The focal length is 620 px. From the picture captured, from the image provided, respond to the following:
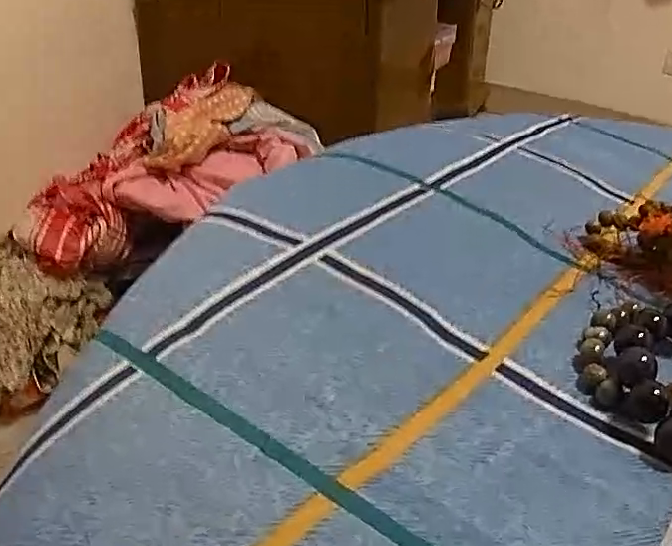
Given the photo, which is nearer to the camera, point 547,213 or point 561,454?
point 561,454

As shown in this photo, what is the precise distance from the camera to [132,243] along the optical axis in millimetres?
1064

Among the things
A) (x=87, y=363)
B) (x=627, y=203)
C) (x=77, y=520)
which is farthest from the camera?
(x=627, y=203)

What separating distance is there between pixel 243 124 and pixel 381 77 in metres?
0.274

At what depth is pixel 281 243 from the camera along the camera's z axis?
0.236 meters

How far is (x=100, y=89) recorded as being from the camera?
3.966 feet

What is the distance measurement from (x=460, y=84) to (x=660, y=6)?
78.1 cm

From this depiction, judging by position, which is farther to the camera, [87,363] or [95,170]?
[95,170]

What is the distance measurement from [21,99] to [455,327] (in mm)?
1091

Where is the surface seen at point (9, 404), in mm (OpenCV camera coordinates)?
(-574, 198, 944)

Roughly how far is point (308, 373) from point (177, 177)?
0.954 metres

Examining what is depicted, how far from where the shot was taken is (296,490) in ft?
0.463

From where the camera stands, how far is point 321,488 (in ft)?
0.466

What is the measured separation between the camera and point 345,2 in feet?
3.532

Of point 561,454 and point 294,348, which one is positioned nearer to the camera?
point 561,454

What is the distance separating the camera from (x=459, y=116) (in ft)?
6.422

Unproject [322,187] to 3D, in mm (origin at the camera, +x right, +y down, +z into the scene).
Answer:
(-6, -39, 277)

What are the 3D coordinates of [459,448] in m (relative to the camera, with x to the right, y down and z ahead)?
(0.033, 0.047, 0.157)

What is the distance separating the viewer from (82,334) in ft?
3.298

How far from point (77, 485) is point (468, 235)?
0.577ft

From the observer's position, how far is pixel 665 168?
0.326m

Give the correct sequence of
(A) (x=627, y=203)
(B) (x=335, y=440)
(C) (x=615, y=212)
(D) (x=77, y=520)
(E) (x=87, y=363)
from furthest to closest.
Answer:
(A) (x=627, y=203), (C) (x=615, y=212), (E) (x=87, y=363), (B) (x=335, y=440), (D) (x=77, y=520)

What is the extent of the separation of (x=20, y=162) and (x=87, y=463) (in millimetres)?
1084
